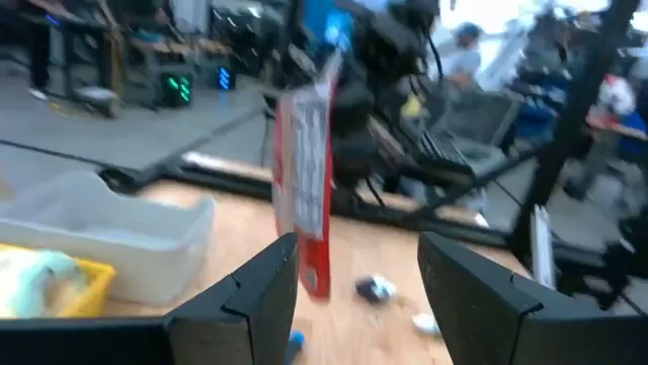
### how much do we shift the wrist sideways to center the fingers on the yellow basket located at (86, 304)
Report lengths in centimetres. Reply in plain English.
From here, 23 centimeters to the left.

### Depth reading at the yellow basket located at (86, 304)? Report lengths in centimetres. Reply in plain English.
It's roughly 30 centimeters from the lens.

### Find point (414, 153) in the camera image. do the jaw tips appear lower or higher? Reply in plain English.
In the camera image, the jaw tips appear lower than point (414, 153).

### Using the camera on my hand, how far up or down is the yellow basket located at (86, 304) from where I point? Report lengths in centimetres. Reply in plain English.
The yellow basket located at (86, 304) is 15 centimeters down.

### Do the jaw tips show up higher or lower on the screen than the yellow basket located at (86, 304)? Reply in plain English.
In the picture, the jaw tips appear higher than the yellow basket located at (86, 304).

